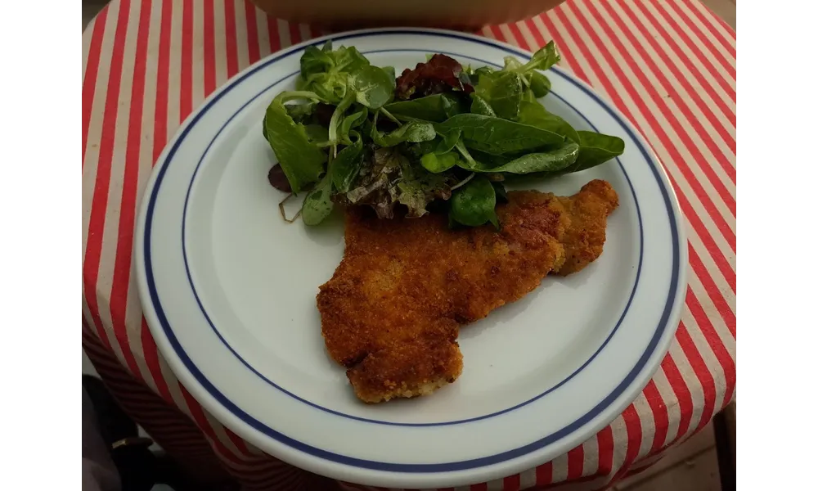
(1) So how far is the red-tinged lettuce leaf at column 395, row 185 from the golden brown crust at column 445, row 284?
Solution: 58 mm
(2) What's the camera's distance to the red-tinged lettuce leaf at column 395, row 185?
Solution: 342 mm
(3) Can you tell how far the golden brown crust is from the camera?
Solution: 324 mm
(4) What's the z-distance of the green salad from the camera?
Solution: 341 mm
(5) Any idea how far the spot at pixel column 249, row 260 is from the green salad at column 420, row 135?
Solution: 107 mm
